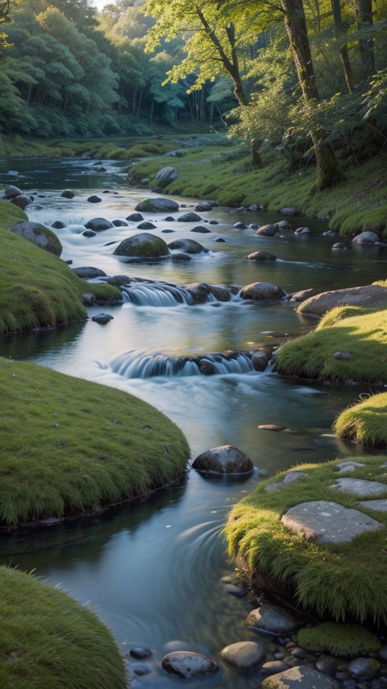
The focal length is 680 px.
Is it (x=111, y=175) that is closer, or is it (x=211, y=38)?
(x=211, y=38)

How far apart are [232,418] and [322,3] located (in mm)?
40943

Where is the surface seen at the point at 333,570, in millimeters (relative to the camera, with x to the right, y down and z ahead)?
(982, 1580, 4754)

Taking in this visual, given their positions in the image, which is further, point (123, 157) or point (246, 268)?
point (123, 157)

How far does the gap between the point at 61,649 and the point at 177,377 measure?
8107mm

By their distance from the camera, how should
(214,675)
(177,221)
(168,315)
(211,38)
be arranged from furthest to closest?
(211,38), (177,221), (168,315), (214,675)

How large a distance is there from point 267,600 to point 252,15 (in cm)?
3057

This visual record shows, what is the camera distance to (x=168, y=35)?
35.2 m

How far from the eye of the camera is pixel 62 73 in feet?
256

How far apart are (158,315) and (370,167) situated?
1741cm

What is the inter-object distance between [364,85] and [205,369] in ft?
65.3

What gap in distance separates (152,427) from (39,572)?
9.41 feet

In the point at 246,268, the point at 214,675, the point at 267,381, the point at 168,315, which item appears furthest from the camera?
the point at 246,268

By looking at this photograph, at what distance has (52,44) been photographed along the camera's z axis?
78688 mm

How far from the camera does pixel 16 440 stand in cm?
685

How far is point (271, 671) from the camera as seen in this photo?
4.32 m

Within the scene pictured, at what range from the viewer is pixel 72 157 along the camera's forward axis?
67812 mm

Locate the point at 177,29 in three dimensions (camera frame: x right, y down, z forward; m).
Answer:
(-0.83, -16.42, 35.44)

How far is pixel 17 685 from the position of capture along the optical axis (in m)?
3.30

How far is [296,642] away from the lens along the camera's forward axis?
4.58 meters

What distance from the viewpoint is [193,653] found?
443 centimetres

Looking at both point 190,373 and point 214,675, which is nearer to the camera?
point 214,675

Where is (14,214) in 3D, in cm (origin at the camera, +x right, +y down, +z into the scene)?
(-564, -410, 2138)
